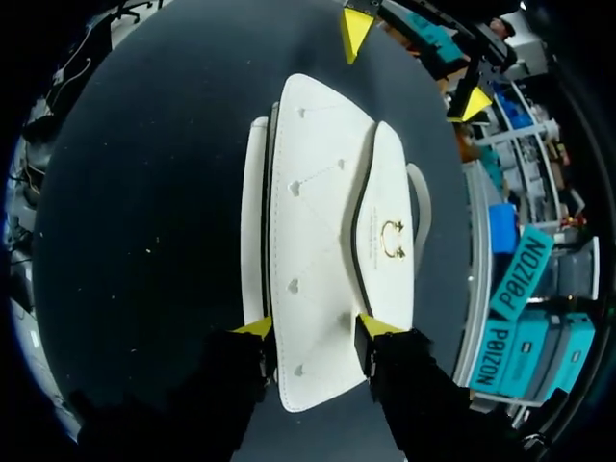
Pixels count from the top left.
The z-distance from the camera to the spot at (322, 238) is 0.106 m.
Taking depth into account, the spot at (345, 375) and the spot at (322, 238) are 0.090 m apart.
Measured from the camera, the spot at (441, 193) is 0.304 m away.
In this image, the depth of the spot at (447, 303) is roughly 0.301 m.
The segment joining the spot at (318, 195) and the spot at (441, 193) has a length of 0.297 m.
